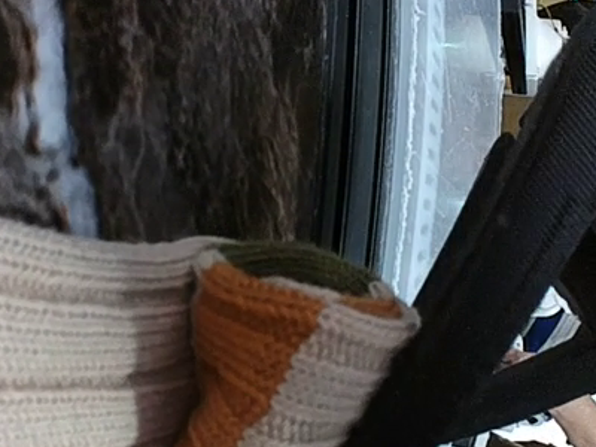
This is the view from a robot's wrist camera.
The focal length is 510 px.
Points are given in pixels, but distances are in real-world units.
A straight line from the spot at (489, 409) to the spot at (371, 335) would be 6.8 cm long.
Measured from the camera, the spot at (327, 435) is 6.3 cm away.
The estimated distance from the spot at (243, 330) to the spot at (327, 435) is 1.8 cm.
The spot at (260, 431) and the spot at (276, 30) sit about 7.5 cm from each other.
Between the spot at (276, 30) and the spot at (371, 335), the object deeper in the scene is the spot at (276, 30).
The depth of the spot at (489, 409) is 11.0 cm.
